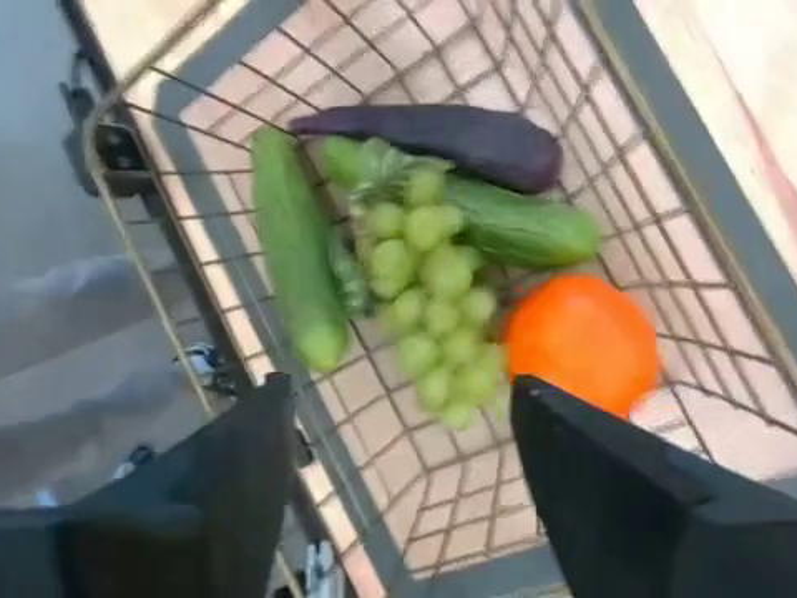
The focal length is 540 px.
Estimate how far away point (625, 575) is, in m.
0.070
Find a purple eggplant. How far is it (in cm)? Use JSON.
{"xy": [502, 150], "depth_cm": 27.6}
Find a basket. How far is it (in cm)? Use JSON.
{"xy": [414, 484], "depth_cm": 35.5}
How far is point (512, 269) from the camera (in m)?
0.299
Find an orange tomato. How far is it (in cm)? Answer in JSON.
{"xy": [583, 346], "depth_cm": 24.4}
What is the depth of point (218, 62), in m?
0.372
